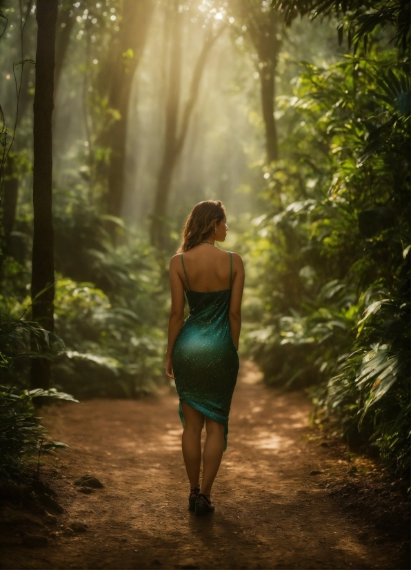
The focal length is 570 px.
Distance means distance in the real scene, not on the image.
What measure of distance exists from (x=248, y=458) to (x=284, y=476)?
0.99m

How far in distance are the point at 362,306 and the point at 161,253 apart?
36.4ft

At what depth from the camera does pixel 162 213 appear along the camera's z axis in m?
18.3

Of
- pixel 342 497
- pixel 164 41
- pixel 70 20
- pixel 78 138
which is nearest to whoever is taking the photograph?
pixel 342 497

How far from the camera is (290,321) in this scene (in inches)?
391

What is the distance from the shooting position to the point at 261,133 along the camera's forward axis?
19.8 metres

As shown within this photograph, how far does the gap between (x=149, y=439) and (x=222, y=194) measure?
36192 mm

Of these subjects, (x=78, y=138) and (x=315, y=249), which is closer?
(x=315, y=249)

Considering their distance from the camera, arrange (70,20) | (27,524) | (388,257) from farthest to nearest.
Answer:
(70,20)
(388,257)
(27,524)

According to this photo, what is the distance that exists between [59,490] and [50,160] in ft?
10.7

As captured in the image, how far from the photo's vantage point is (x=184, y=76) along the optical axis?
31359mm

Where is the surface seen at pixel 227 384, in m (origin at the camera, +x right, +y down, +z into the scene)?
(0.18, 0.80, 4.61)

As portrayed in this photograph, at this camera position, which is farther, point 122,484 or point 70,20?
point 70,20

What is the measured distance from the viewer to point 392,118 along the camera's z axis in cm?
538

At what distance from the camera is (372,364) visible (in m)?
4.42

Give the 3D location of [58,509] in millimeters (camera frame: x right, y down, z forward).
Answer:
(-1113, 1697, 4312)

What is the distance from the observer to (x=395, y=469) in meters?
4.93

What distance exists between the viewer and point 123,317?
11.1 m

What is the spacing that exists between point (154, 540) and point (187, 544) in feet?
0.80

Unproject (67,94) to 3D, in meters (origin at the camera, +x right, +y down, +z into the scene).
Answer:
(-10.07, -13.89, 41.56)

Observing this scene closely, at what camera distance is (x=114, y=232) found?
47.1 feet

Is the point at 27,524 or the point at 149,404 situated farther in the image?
the point at 149,404

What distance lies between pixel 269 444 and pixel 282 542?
11.3ft
